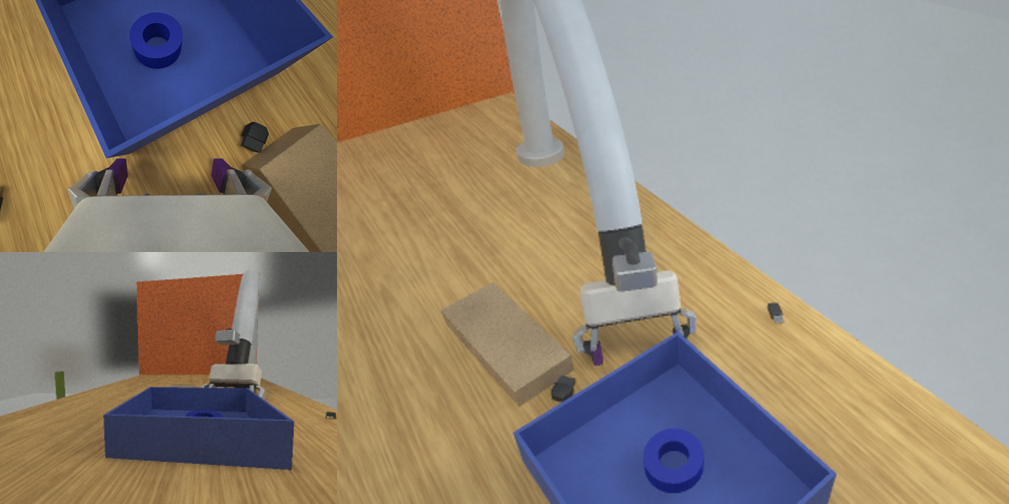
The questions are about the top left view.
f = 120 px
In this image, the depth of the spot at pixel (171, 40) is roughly 14.3 cm.
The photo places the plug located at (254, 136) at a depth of 13.3 cm.
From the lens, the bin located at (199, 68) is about 15.8 cm away.
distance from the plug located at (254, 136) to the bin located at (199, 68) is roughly 10.3 cm
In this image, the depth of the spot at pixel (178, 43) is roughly 14.2 cm.
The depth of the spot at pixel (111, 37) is 16.5 cm.
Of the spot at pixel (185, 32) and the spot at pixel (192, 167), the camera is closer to the spot at pixel (192, 167).
